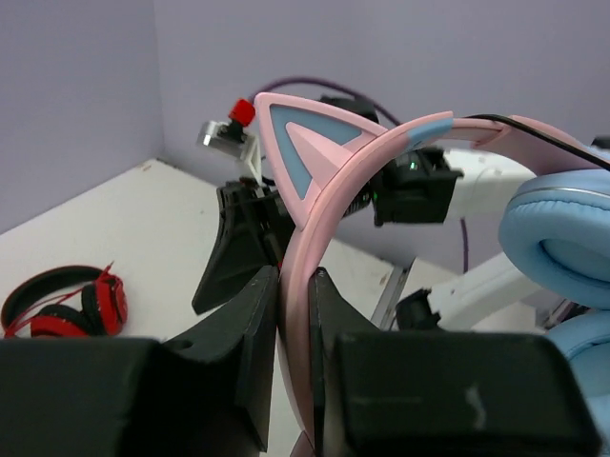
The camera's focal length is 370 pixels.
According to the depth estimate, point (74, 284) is 635mm from the camera.
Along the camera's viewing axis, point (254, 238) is 338mm out.
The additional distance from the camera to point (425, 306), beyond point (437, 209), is 166mm.
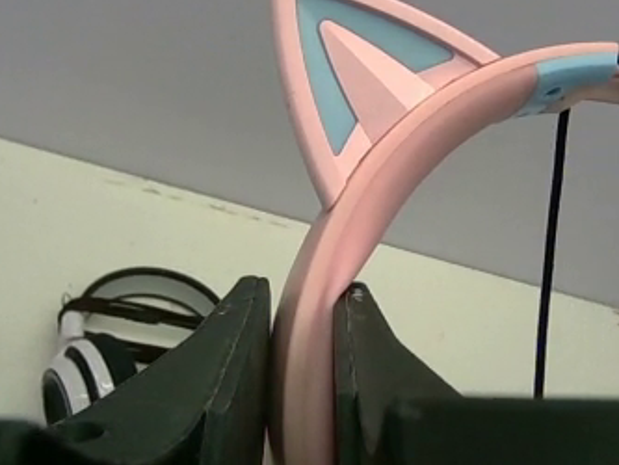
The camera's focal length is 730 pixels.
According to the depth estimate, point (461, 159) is 778mm from the camera.
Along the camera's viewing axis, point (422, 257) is 880mm out.
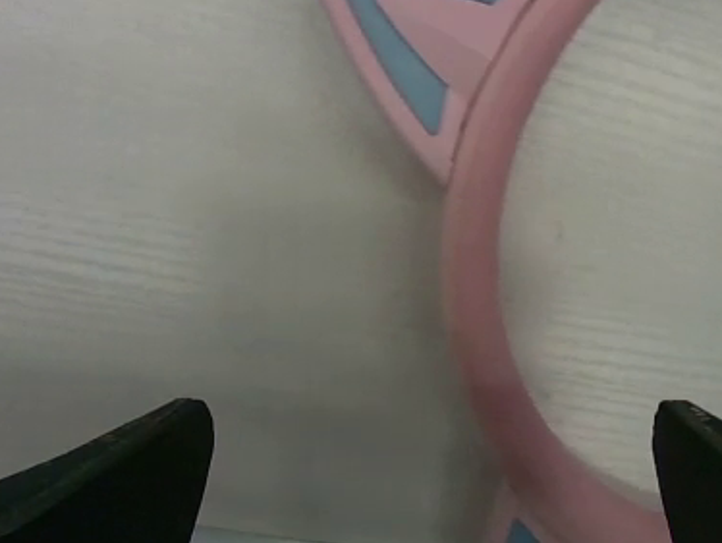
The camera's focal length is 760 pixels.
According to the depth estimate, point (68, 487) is 102mm from the camera.
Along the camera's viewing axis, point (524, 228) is 188mm out.
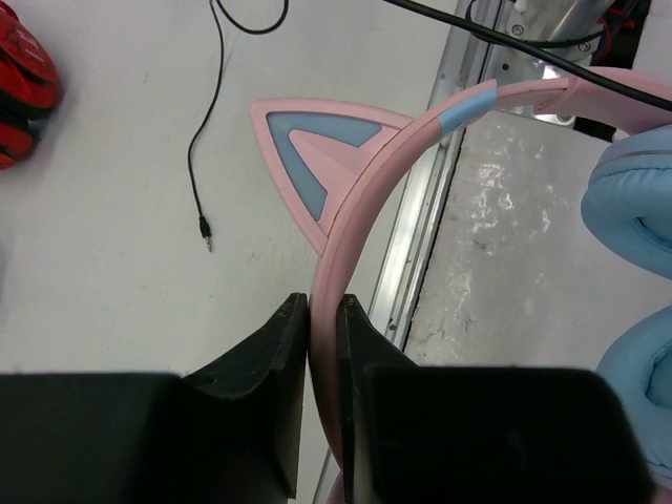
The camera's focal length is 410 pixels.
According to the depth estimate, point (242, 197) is 383mm from the camera.
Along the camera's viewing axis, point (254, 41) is 392mm out.
